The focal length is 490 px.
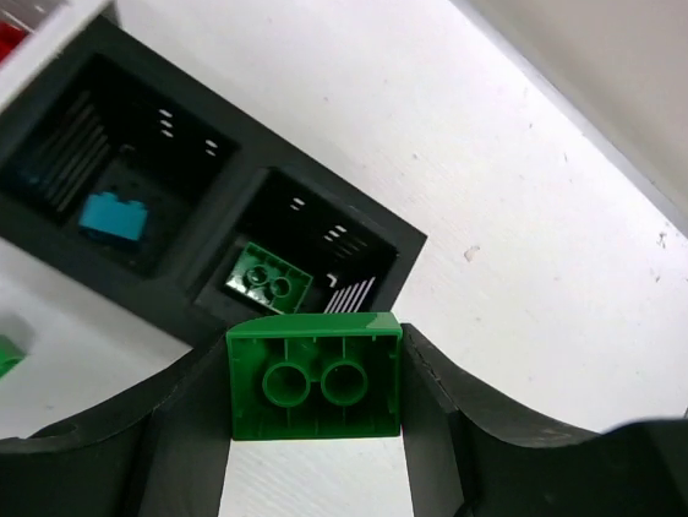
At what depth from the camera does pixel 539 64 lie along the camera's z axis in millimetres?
472

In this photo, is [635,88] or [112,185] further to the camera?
[635,88]

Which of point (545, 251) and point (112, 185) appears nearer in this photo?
point (112, 185)

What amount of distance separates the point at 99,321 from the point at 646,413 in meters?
0.468

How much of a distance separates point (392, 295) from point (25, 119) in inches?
7.06

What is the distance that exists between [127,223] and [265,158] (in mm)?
101

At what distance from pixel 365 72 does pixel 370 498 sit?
1.247 feet

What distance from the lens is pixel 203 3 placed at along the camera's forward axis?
14.68 inches

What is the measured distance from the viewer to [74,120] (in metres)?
0.232

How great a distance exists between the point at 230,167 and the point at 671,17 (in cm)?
37.6

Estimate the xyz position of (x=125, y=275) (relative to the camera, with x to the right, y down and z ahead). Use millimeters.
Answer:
(-92, 7, 202)

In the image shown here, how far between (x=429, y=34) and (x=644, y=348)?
1.148 ft

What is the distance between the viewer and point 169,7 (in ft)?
1.194

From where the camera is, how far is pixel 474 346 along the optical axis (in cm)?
39.5

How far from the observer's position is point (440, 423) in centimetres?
7.4

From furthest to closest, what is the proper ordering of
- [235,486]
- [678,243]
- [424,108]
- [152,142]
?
[678,243], [424,108], [152,142], [235,486]

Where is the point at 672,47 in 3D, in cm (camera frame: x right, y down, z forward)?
(26.7, -17.2, 40.0)

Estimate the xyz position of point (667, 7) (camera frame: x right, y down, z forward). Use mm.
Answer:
(249, -193, 380)

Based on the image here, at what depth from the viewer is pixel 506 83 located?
452 mm

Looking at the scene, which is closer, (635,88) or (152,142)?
(152,142)

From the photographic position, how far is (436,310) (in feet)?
1.278

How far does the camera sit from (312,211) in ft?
0.838

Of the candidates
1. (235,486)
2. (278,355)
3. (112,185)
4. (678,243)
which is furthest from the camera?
(678,243)
